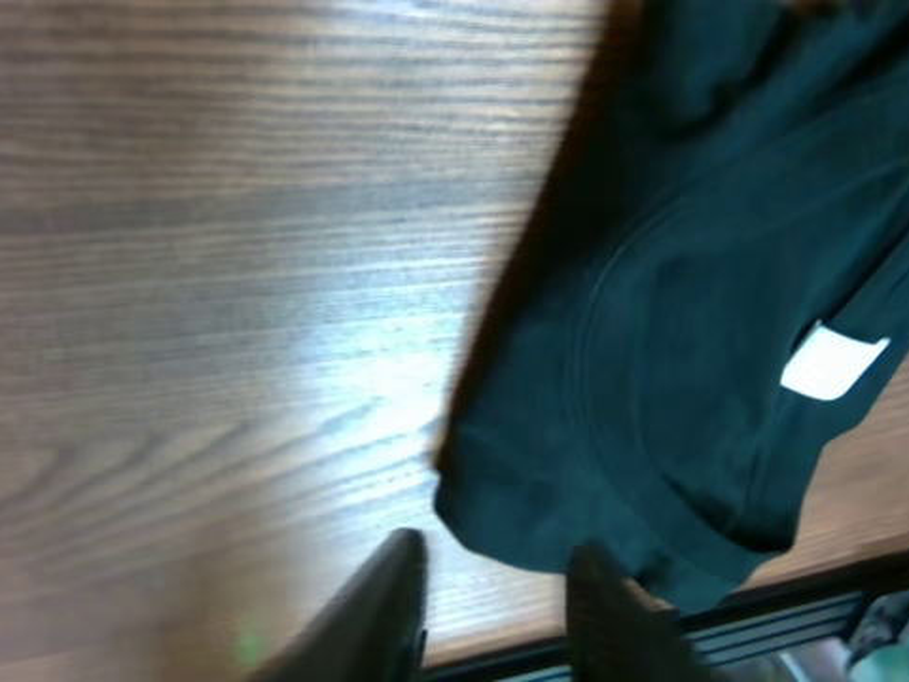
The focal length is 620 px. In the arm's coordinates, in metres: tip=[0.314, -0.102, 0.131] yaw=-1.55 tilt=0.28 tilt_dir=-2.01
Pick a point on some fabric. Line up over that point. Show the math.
Fabric: at (803, 173)
Spot straight below the gripper: (395, 219)
Offset right in the image ≈ 0.114 m
Offset up in the image ≈ 0.026 m
Image right, in the arm's axes = (cos(yaw), sin(yaw)) = (cos(-1.55), sin(-1.55)) = (0.021, -1.000)
Image up, in the arm's axes = (-sin(yaw), cos(yaw)) = (1.000, 0.021)
Move = offset right × image right + offset up × image up = 0.114 × (0.021, -1.000) + 0.026 × (1.000, 0.021) = (0.028, -0.113) m
Target = tip + move = (0.314, -0.102) + (0.028, -0.113) = (0.342, -0.215) m
Length of the move = √(0.028² + (-0.113)²) = 0.116 m
Already lined up (within 0.02 m)? 0.116 ≥ 0.02, so no
